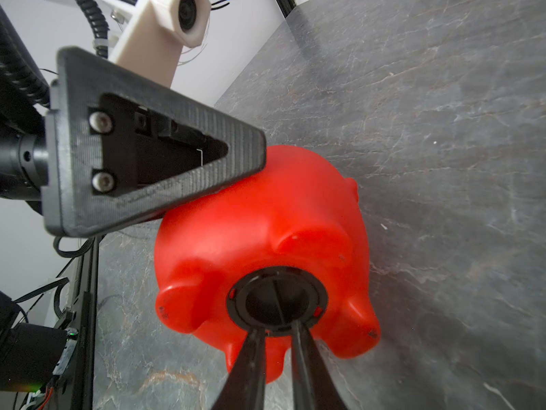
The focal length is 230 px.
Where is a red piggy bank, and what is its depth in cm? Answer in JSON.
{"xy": [262, 249], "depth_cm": 8.0}
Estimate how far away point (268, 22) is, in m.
0.612
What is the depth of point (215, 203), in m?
0.094
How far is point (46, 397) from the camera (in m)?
0.258
